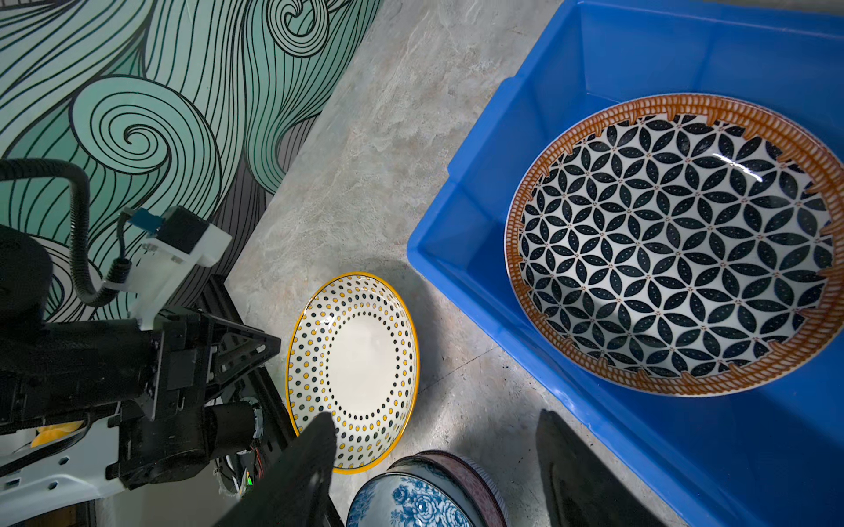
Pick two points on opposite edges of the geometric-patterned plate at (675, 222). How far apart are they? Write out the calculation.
True size ≈ 19.8 cm
Edge pixels: (674, 94), (674, 394)
Size in the image = 394 − 94 = 300 px
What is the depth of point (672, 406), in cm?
22.1
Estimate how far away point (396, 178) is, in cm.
41.7
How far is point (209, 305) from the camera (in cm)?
58.2
